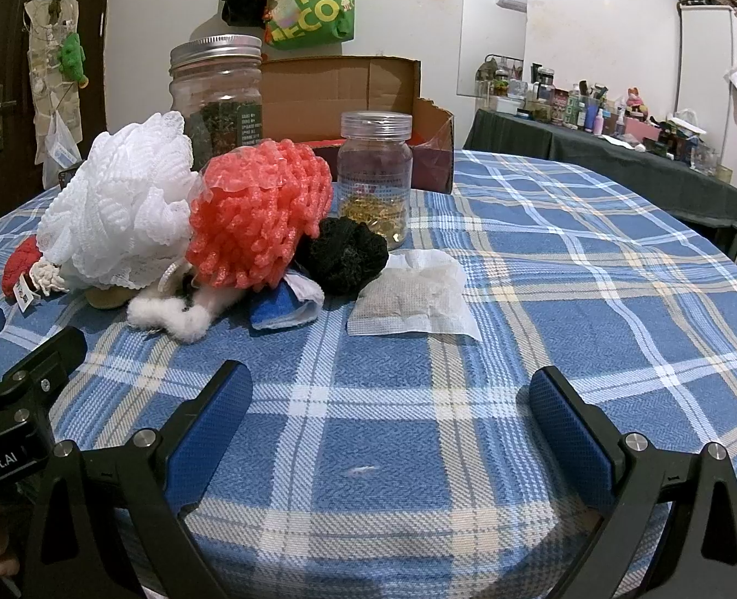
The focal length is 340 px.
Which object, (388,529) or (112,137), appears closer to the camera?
(388,529)

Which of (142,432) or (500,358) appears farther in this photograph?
(500,358)

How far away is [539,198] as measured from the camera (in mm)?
288

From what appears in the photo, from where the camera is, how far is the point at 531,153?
2.587ft

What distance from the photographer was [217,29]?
0.996 metres

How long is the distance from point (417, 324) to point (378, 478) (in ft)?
0.218

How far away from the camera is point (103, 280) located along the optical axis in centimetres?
11.6

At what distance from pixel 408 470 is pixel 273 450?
3.9 centimetres

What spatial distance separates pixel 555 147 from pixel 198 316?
855 millimetres

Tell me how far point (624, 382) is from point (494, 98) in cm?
139.6

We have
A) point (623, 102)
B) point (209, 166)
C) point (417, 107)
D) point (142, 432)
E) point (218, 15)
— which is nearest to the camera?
point (142, 432)

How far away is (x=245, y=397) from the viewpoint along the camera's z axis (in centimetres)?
10.2

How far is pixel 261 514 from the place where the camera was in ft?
0.239

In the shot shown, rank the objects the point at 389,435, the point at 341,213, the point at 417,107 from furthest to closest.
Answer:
the point at 417,107, the point at 341,213, the point at 389,435

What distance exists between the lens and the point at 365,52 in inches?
43.08

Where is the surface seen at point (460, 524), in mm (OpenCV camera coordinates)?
(22, 58, 70)

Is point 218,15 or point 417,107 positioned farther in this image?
point 218,15

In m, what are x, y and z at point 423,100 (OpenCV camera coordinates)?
(0.067, -0.249, 0.368)

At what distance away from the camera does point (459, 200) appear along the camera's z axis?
0.266m

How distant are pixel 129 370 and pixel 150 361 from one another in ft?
0.036

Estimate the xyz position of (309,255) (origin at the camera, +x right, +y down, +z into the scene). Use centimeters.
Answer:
(-2.5, -1.9, 14.4)

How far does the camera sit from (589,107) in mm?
1012

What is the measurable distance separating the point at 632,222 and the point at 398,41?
1.264 m
